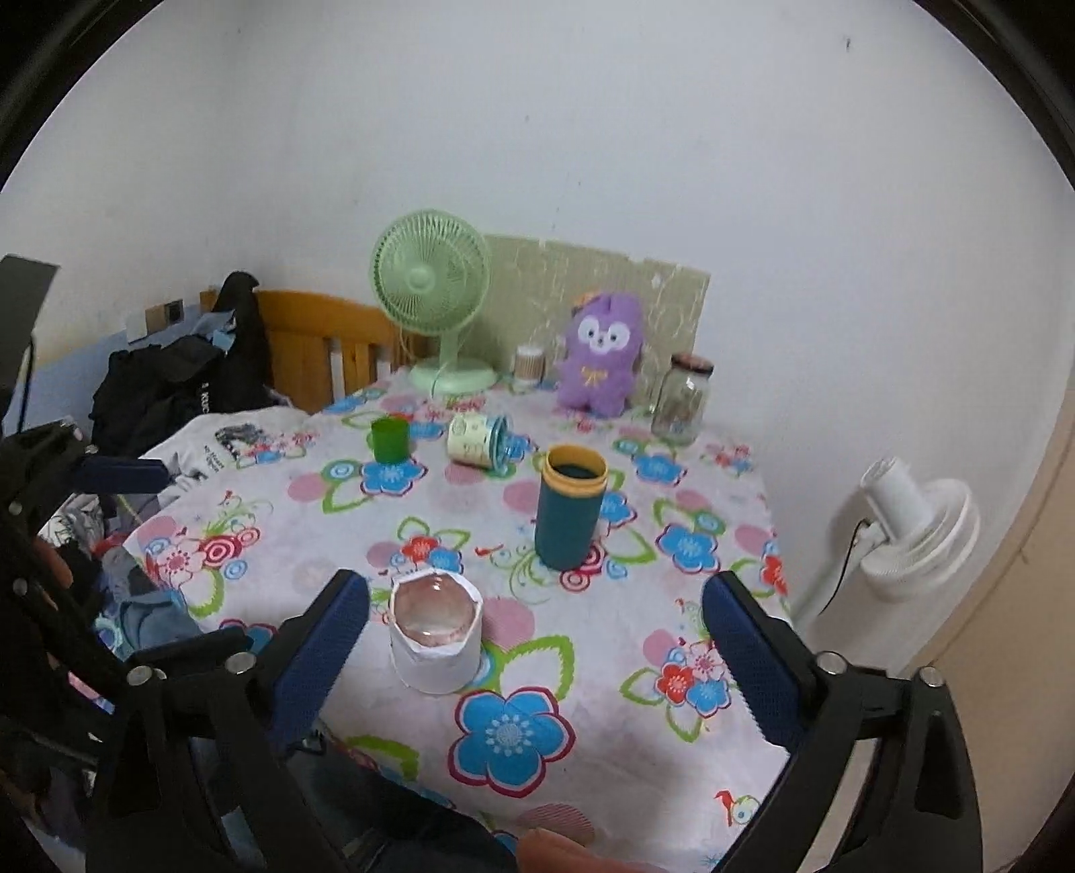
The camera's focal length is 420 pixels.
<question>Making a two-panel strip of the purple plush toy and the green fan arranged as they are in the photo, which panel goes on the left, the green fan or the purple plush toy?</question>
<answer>the green fan</answer>
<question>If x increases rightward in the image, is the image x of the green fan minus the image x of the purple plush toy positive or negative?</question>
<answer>negative</answer>
